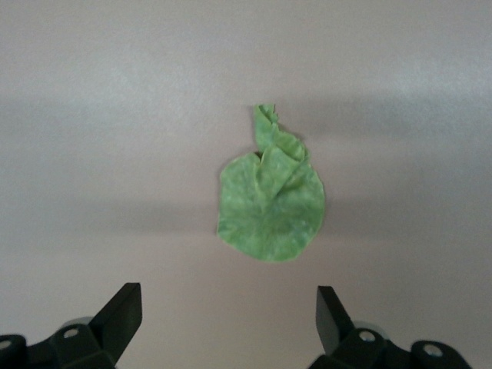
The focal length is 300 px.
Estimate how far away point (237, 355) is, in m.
0.33
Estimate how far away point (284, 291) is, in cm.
30.5
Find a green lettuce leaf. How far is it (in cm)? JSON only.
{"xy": [272, 194], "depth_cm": 27.2}
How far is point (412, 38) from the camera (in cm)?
24.0
